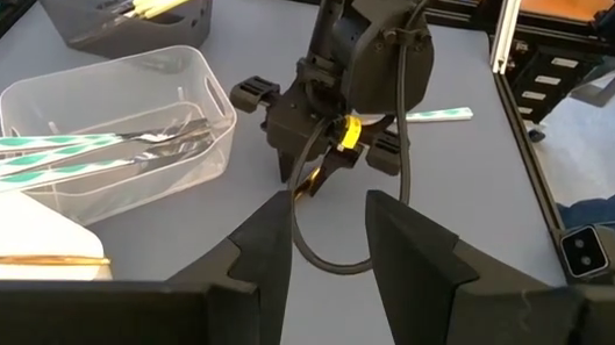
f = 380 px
Question: With the gripper at the image centre, which of its sides is more likely to bump the green-and-white striped handle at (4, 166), left or right?
Answer: Left.

Question: Say someone nudges the green-and-white striped handle straight toward the middle of the picture. Would it slide right or left?
Answer: Right.

